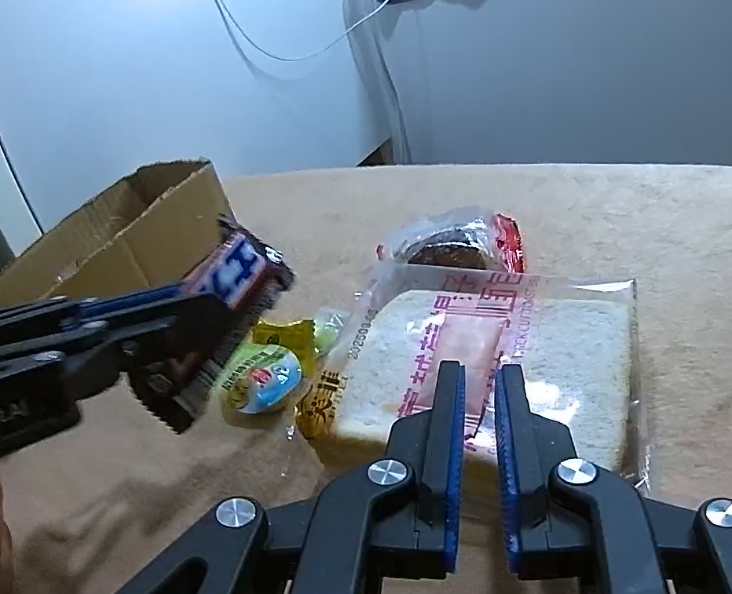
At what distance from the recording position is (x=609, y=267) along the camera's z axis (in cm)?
21.9

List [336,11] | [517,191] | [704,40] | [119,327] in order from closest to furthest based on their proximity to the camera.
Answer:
[119,327] < [517,191] < [704,40] < [336,11]

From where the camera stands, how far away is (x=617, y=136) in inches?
24.98

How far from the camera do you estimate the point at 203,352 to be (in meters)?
0.163

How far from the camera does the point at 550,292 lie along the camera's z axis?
0.163m

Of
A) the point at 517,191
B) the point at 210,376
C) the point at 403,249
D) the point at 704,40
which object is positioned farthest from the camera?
the point at 704,40

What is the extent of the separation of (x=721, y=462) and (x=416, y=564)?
120mm

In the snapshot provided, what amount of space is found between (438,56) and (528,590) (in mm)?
775

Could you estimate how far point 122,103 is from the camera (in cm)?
45.6

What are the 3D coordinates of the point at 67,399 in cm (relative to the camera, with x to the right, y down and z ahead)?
(-7.8, 2.7, 10.6)

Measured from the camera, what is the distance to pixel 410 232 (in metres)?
0.267

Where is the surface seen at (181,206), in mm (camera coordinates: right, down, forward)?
(-144, -65, 350)

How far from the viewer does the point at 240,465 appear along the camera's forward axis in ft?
0.647

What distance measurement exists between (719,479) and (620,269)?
12.4 cm

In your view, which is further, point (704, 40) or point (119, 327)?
point (704, 40)

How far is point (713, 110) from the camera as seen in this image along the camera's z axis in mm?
523

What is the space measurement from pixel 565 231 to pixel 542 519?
215 mm

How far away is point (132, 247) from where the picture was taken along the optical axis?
31.8 cm

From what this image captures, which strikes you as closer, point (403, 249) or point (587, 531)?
point (587, 531)

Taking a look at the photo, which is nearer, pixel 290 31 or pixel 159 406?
pixel 159 406

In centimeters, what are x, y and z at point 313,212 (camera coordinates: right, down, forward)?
(-4.2, -6.6, 37.8)

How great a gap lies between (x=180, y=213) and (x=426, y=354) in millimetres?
264

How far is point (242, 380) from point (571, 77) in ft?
2.141
